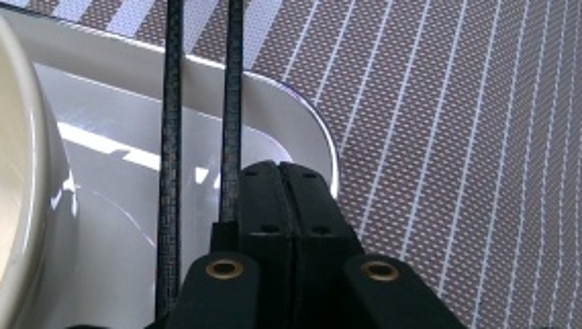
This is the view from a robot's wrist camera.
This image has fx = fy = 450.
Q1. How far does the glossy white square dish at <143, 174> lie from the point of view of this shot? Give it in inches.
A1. 5.2 inches

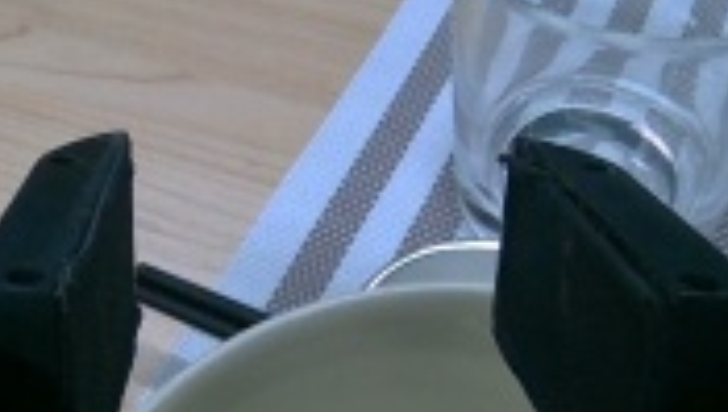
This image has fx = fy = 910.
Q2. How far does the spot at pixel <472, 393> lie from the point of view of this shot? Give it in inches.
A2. 6.2 inches

